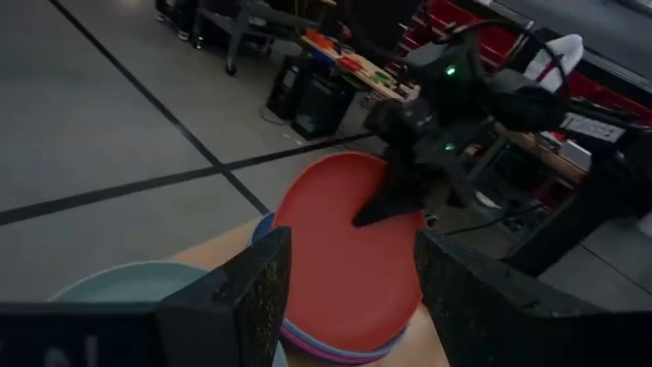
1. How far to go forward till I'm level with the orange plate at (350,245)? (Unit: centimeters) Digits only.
23.4
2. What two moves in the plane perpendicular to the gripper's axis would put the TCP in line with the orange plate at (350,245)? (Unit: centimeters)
right 1.5; down 13.6
